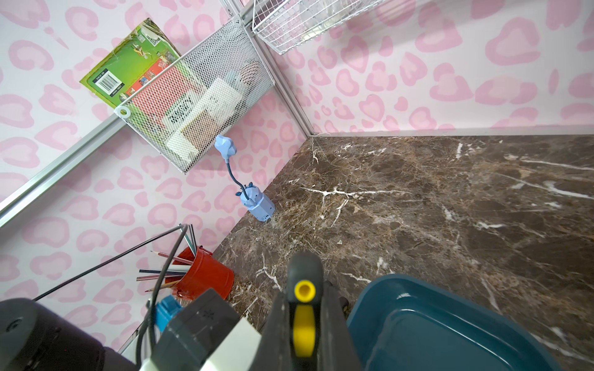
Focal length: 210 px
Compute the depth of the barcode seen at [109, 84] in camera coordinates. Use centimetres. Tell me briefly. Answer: Somewhere near 43.7 centimetres.
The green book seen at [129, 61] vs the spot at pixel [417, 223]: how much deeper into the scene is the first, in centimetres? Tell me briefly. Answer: 10.2 centimetres more distance.
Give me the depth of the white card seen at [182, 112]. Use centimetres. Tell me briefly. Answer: Roughly 50.3 centimetres from the viewpoint.
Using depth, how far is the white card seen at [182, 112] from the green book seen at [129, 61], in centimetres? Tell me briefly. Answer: Roughly 13.0 centimetres.
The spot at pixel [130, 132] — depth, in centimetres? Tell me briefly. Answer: The depth is 52.1 centimetres.
